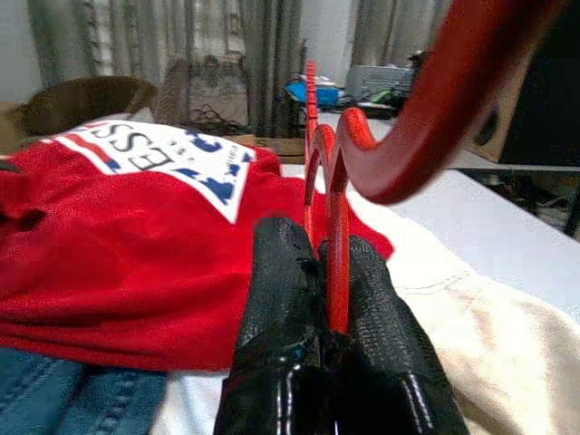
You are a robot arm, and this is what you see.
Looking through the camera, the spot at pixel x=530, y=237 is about 19 inches away.
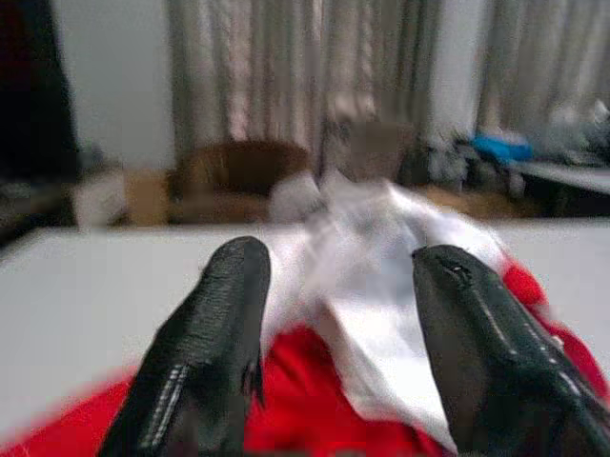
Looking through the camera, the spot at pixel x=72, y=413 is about 10 inches away.
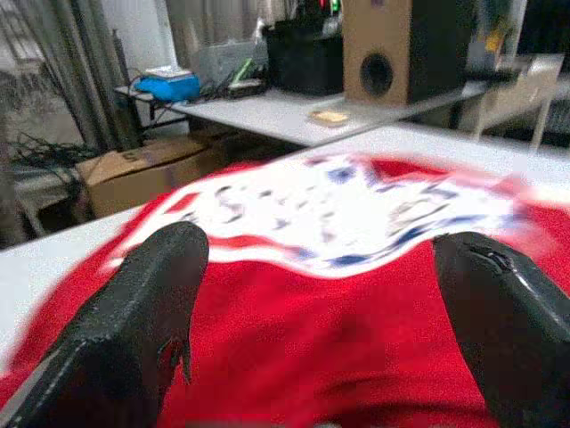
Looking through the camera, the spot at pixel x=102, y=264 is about 7 inches away.
